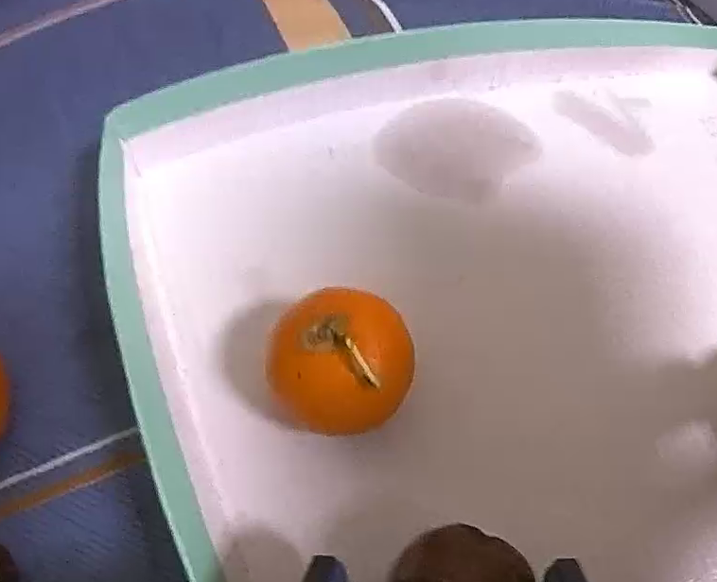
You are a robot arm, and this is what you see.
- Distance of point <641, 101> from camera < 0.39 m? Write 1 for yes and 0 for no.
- 1
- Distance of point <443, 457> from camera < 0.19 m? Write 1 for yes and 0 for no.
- 1
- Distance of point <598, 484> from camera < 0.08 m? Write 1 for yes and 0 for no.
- 0
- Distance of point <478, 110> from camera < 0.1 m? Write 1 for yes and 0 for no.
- 0
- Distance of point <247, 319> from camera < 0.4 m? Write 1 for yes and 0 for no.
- 1
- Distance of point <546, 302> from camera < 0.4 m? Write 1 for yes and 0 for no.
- 1
